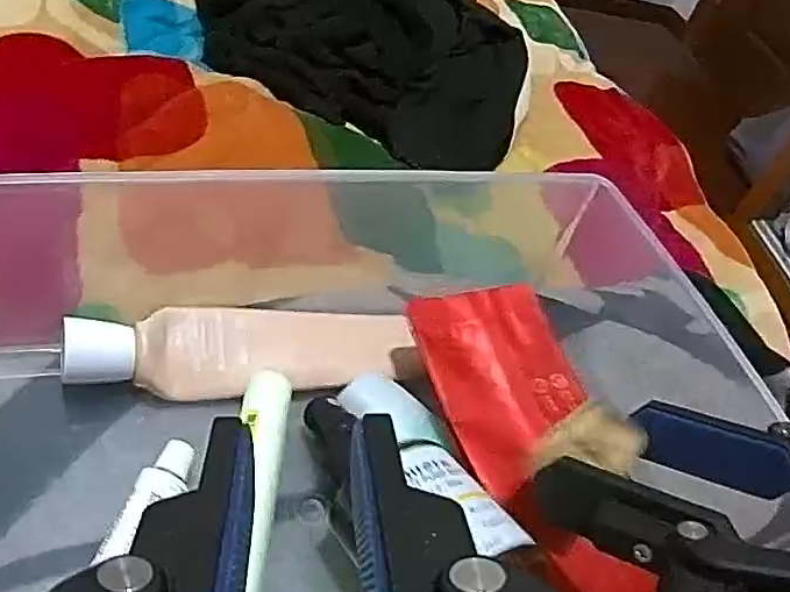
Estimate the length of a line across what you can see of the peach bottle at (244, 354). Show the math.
Actual size ≈ 11.3 cm
Edges: (61, 354), (390, 354)
Size in pixels = 390 - 61 = 329 px
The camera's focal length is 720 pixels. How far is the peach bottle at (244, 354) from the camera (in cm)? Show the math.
Distance = focal length × actual size / size in pixels = 720 × 11.3 / 329 = 24.7 cm
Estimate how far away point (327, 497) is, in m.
0.22
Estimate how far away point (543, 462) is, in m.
0.18
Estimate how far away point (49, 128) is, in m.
0.40
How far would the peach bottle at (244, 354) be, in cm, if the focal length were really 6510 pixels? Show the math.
Distance = focal length × actual size / size in pixels = 6510 × 11.3 / 329 = 223.6 cm
